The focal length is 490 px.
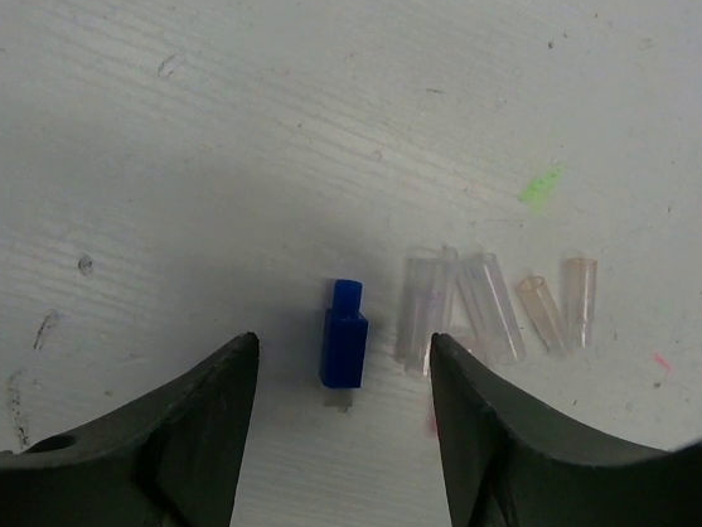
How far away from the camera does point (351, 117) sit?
15.4 centimetres

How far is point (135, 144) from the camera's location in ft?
0.466

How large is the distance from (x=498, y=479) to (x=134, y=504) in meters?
0.055

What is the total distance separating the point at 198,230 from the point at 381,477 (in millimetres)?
107

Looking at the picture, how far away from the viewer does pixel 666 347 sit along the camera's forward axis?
197 millimetres

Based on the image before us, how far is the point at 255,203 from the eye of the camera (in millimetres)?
152

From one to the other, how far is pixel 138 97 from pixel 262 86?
1.38 inches

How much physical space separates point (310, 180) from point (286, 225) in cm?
1.6

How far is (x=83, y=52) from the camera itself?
0.445 feet

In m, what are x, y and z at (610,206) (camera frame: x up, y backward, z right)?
(0.022, -0.180, 0.098)

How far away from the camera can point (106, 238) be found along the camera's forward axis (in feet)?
0.474

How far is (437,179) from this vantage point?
16.3cm

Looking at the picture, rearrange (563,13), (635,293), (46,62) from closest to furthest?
(46,62), (563,13), (635,293)

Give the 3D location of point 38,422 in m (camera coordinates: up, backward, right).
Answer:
(-0.047, -0.149, -0.093)

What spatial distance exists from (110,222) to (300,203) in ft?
0.181

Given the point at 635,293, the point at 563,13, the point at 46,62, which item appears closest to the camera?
the point at 46,62

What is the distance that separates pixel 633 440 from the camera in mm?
201

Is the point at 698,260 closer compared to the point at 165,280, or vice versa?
the point at 165,280

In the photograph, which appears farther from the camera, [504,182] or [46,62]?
[504,182]

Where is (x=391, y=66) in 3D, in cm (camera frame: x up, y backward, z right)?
(6.2, -15.4, 1.3)

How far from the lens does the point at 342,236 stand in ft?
0.522

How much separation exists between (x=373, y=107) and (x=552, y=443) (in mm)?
115

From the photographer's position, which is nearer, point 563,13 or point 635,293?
point 563,13
